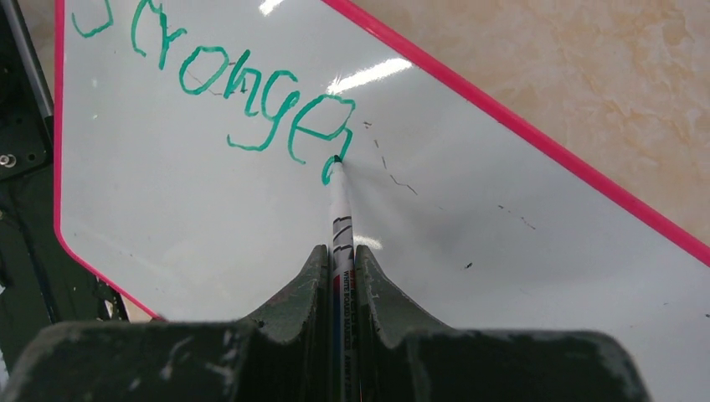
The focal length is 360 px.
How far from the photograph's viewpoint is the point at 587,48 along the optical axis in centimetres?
36.8

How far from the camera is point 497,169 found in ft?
0.531

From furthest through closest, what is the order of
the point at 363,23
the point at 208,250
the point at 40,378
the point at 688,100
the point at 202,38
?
the point at 688,100, the point at 208,250, the point at 202,38, the point at 363,23, the point at 40,378

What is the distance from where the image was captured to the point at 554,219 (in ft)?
0.538

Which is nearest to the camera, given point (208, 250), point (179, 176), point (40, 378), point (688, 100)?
point (40, 378)

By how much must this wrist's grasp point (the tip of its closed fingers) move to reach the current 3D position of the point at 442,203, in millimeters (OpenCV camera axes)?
(46, -21, 26)

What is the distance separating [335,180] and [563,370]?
14.6 cm

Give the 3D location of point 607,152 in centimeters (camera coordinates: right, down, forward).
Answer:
(25.3, -5.2, 35.9)

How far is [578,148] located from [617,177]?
0.156 ft

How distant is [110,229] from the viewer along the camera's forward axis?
27.5cm

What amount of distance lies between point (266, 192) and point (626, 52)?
0.395 metres

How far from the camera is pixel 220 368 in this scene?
1.25 inches

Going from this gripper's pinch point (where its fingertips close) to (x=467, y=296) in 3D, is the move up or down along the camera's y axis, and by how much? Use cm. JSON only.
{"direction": "down", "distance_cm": 2.9}

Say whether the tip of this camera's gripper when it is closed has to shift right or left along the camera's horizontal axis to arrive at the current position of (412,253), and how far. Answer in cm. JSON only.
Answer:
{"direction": "right", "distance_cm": 3.4}

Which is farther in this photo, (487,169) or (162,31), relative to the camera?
(162,31)

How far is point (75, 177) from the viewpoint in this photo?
263mm

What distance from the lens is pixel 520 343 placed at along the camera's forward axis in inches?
1.33

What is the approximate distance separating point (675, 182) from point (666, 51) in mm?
135

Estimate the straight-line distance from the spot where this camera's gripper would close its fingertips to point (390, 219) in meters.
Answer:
0.046

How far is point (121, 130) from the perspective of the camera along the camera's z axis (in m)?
0.225

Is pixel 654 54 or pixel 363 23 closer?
pixel 363 23

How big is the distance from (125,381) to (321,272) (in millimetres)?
77

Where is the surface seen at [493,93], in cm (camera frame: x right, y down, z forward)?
(14.0, -11.2, 36.5)

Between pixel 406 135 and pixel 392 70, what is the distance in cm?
2.9

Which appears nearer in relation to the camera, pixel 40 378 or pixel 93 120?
pixel 40 378

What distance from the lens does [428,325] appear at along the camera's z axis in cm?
7.2

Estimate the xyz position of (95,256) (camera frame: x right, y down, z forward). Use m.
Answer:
(-0.218, 0.044, 0.300)
